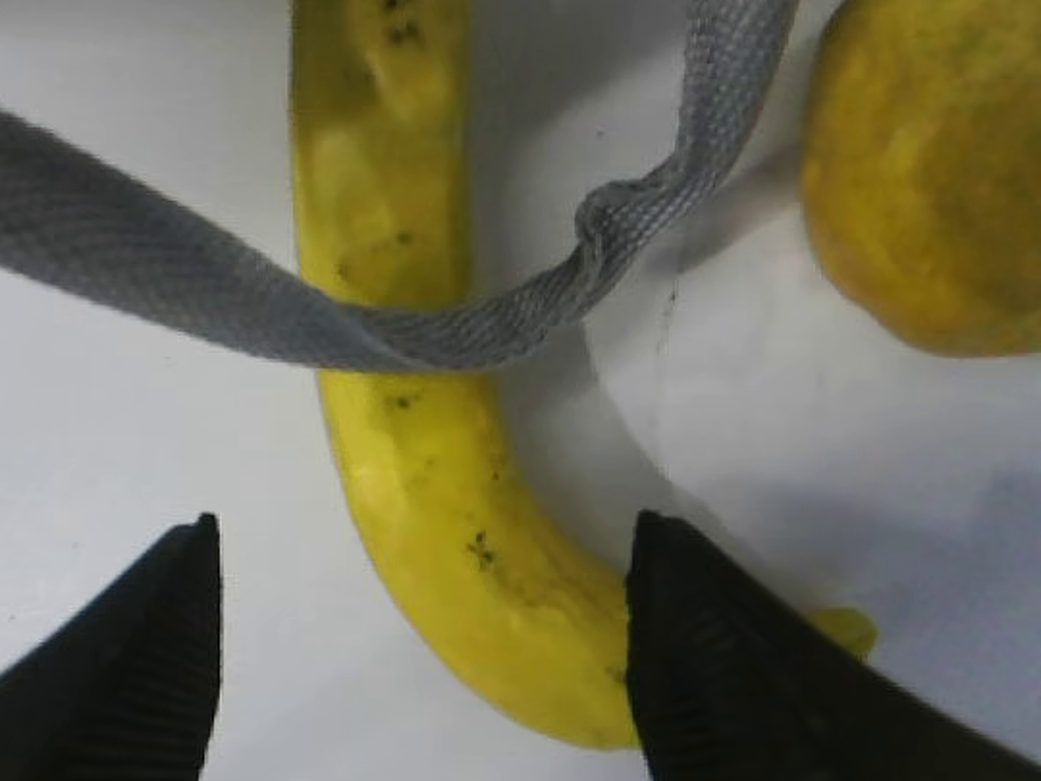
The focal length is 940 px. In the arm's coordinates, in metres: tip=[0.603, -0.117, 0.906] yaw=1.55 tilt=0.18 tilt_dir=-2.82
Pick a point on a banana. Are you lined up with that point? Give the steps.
Banana: at (425, 448)
Spot straight below the gripper: (430, 453)
Error right in the picture ≈ -0.001 m
Error up in the picture ≈ 0.000 m
Picture right, in the arm's axes = (cos(yaw), sin(yaw)) = (cos(1.55), sin(1.55)) = (0.021, 1.000)
Picture up, in the arm's axes = (-sin(yaw), cos(yaw)) = (-1.000, 0.021)
Move = error right * picture right + error up * picture up = -0.001 * (0.021, 1.000) + 0.000 * (-1.000, 0.021) = (0.000, -0.001) m
Goal = tip + move = (0.603, -0.117) + (0.000, -0.001) = (0.603, -0.118) m
Length of the move = sqrt(0.000^2 + (-0.001)^2) = 0.001 m
Lined up (within 0.02 m)? 0.001 < 0.02, so yes
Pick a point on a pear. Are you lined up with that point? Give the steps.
Pear: at (935, 170)
Spot straight below the gripper: (430, 453)
Error right in the picture ≈ 0.077 m
Error up in the picture ≈ 0.049 m
Picture right, in the arm's axes = (cos(yaw), sin(yaw)) = (cos(1.55), sin(1.55)) = (0.021, 1.000)
Picture up, in the arm's axes = (-sin(yaw), cos(yaw)) = (-1.000, 0.021)
Move = error right * picture right + error up * picture up = 0.077 * (0.021, 1.000) + 0.049 * (-1.000, 0.021) = (-0.047, 0.078) m
Goal = tip + move = (0.603, -0.117) + (-0.047, 0.078) = (0.556, -0.039) m
Length of the move = sqrt((-0.047)^2 + 0.078^2) = 0.091 m
Lined up (within 0.02 m)? 0.091 >= 0.02, so no
